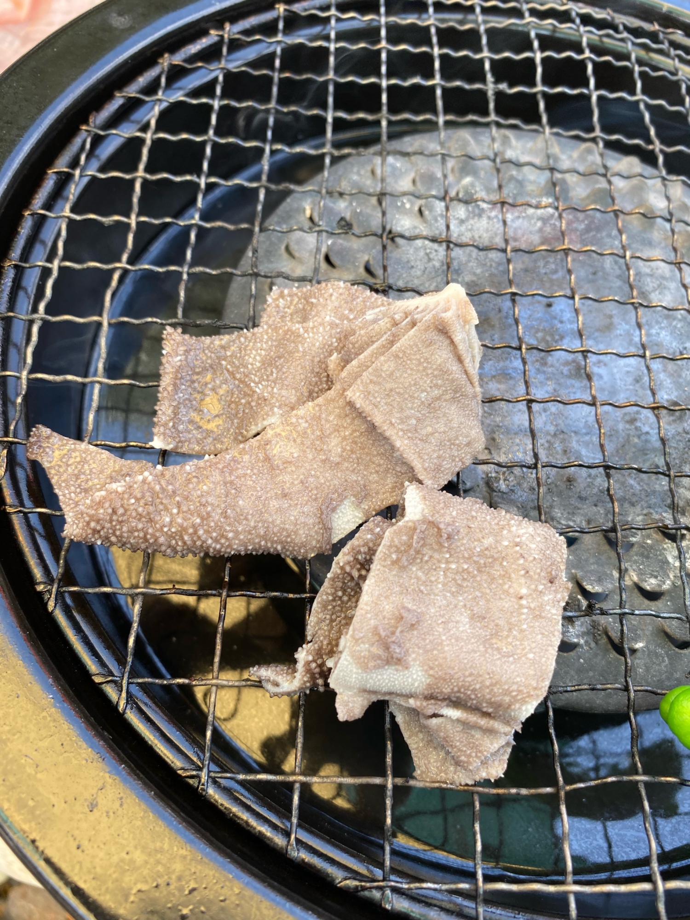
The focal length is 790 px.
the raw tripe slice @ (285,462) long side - 9.5 cm
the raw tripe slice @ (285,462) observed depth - 17.5 cm
